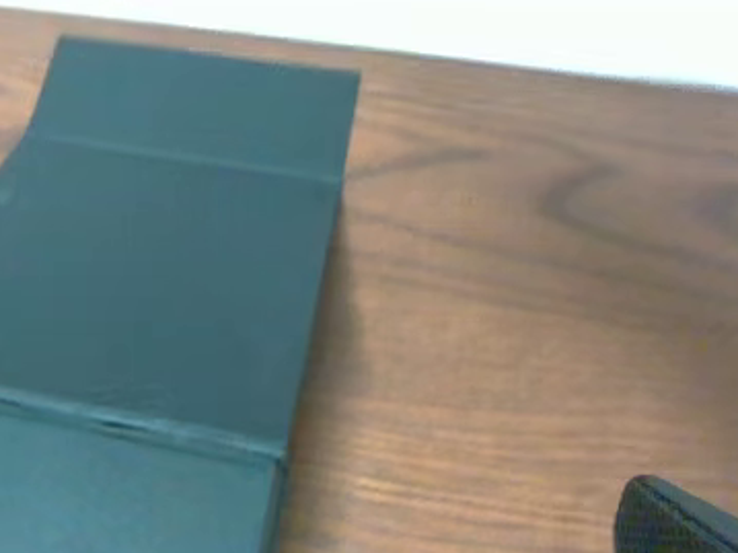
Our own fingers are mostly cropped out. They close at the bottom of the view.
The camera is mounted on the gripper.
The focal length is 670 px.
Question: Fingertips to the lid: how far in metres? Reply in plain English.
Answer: The lid is located 0.258 metres from the end effector's fingertips.

